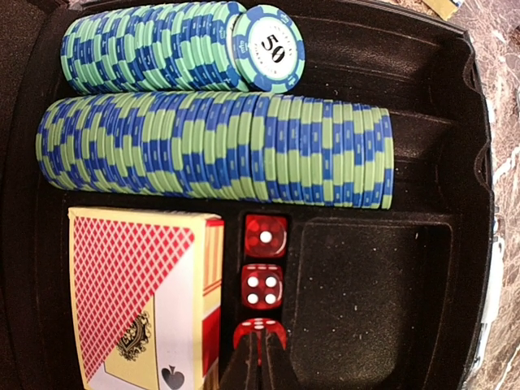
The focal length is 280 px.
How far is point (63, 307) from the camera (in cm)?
9.6
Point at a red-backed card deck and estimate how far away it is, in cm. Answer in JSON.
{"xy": [147, 267], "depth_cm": 9.1}
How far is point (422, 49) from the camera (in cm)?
11.0
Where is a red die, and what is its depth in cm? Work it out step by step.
Pixel: (262, 279)
Opposite edges: (241, 287), (282, 287)
Size in pixels = 282 - 241 = 41 px
Real size ≈ 1.6 cm
Depth = focal length · real size / size in pixels = 280 · 1.6 / 41 = 10.9 cm
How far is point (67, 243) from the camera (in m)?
0.100
